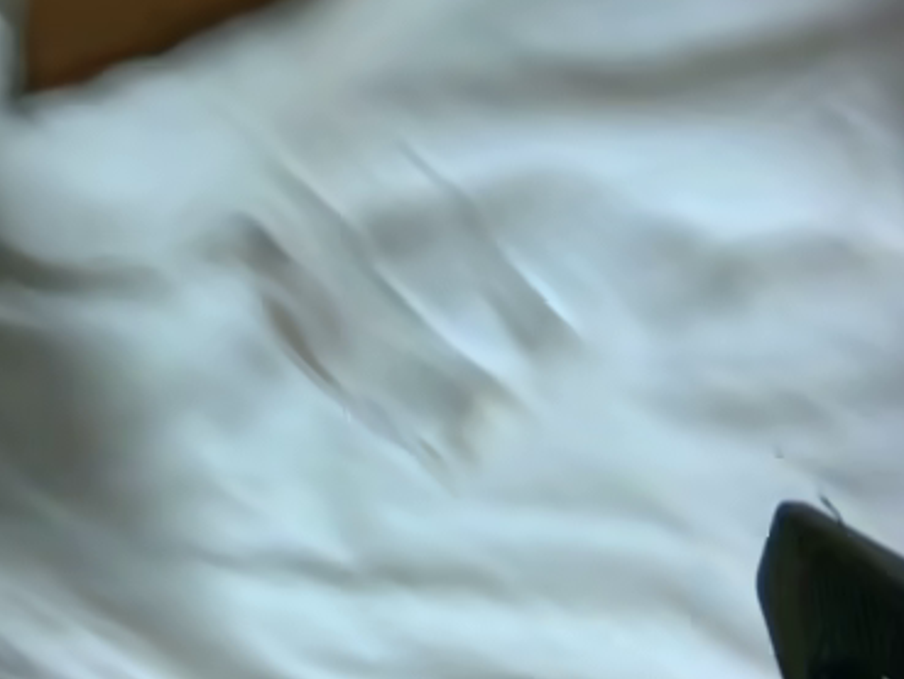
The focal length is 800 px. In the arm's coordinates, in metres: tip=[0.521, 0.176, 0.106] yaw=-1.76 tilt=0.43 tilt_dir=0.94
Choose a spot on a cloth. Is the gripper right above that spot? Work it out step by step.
Cloth: at (598, 238)
Where the gripper would land: (543, 312)
Gap right in the image: about 0.012 m
Gap up in the image: about 0.020 m
Image right, in the arm's axes = (cos(yaw), sin(yaw)) = (cos(-1.76), sin(-1.76)) = (-0.188, -0.982)
Image up, in the arm's axes = (-sin(yaw), cos(yaw)) = (0.982, -0.188)
Move = gap right * image right + gap up * image up = 0.012 * (-0.188, -0.982) + 0.020 * (0.982, -0.188) = (0.017, -0.016) m
Target = tip + move = (0.521, 0.176) + (0.017, -0.016) = (0.538, 0.160) m
Distance to move = sqrt(0.017^2 + (-0.016)^2) = 0.023 m
Lined up (within 0.02 m)? 0.023 >= 0.02, so no
